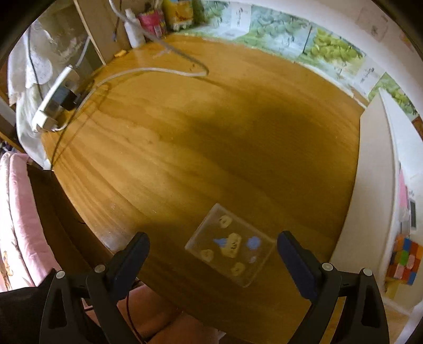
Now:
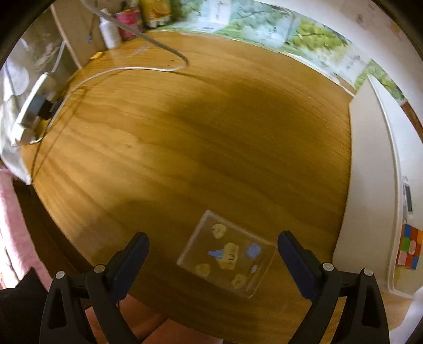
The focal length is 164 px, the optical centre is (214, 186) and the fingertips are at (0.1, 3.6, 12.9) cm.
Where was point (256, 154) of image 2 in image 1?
[265, 158]
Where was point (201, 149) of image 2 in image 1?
[215, 150]
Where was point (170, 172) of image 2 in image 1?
[186, 168]
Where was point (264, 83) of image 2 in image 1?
[279, 92]
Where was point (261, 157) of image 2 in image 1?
[269, 161]
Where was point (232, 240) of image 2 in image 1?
[236, 231]
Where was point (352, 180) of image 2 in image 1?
[354, 190]
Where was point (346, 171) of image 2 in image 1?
[351, 181]
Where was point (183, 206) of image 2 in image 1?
[195, 198]
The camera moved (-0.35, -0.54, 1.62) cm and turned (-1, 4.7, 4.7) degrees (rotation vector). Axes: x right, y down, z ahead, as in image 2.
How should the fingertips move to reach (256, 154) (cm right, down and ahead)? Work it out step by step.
Match in image 1: (265, 158)
Lens distortion: small
With the camera's turn undone = (265, 158) rotated by (1, -4.7, -4.7) degrees = (248, 152)
Shift in x = 248 - 256 = -8 px, too small to triangulate
Depth ≈ 15.6 cm
Right of the camera ≈ 4.2 cm
Down from the camera ≈ -3.2 cm
From the fingertips = (right, down, depth) - fingertips = (4.2, -3.2, 15.6) - (0.1, 3.6, 12.9) = (4.1, -6.8, 2.7) cm
Is that point where the fingertips would close? no
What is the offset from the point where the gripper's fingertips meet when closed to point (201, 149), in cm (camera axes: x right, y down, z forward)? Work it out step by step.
Match in image 1: (215, 150)
Lens distortion: small
With the camera's turn undone = (215, 150) rotated by (1, -4.7, -4.7) degrees = (198, 147)
Shift in x = 198 - 201 = -3 px, too small to triangulate
Depth ≈ 15.5 cm
Right of the camera = (x - centre x) × depth / focal length = (201 - 214) × 15.5 / 164 = -1.2 cm
Down from the camera = (y - centre y) × depth / focal length = (149 - 186) × 15.5 / 164 = -3.5 cm
From the fingertips = (right, down, depth) - fingertips = (-1.2, -3.5, 15.5) - (0.1, 3.6, 12.9) = (-1.3, -7.1, 2.6) cm
Is that point where the fingertips would close? no
